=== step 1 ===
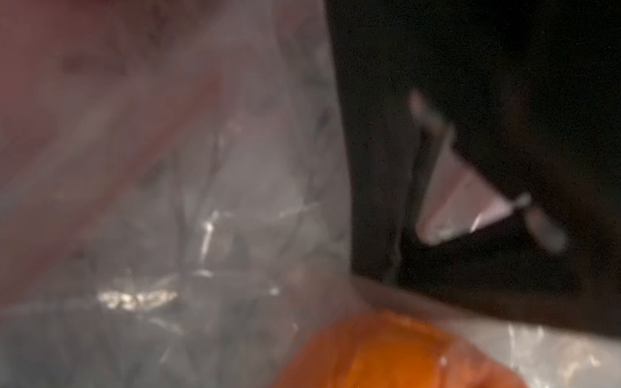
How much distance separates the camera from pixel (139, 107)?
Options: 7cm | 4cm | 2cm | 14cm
14cm
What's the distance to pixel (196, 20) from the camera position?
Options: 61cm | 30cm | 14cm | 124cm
14cm
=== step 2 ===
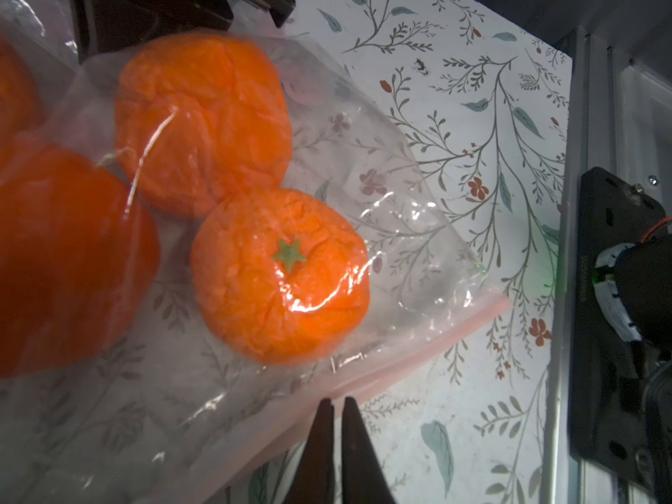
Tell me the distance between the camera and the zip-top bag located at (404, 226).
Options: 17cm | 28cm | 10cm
17cm
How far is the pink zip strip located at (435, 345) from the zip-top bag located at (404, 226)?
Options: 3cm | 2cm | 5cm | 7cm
7cm
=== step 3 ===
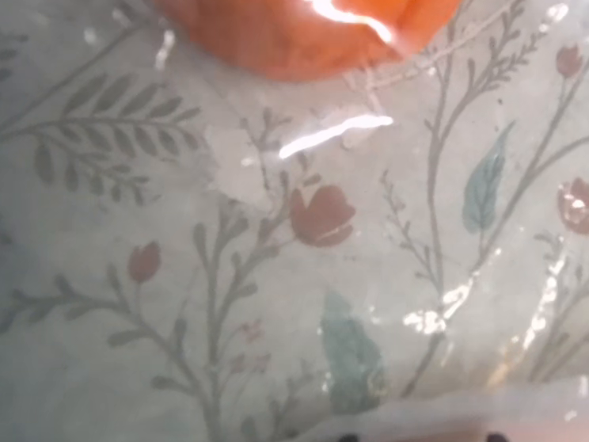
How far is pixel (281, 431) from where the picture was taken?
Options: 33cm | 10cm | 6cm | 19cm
10cm
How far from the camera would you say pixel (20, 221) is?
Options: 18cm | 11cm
11cm
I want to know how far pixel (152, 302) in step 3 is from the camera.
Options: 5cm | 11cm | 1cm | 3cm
11cm
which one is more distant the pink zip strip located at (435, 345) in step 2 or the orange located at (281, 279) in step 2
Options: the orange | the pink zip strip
the pink zip strip
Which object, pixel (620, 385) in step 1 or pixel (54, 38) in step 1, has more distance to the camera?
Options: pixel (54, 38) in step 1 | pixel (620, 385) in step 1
pixel (54, 38) in step 1
